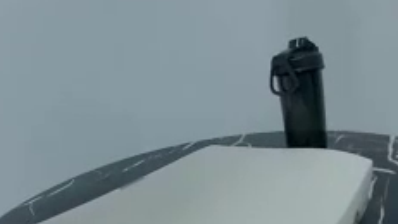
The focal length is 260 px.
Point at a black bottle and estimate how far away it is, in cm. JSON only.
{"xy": [302, 97], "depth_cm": 40.1}
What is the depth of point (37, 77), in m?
1.11
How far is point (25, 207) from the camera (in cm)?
46.9
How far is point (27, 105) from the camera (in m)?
1.07
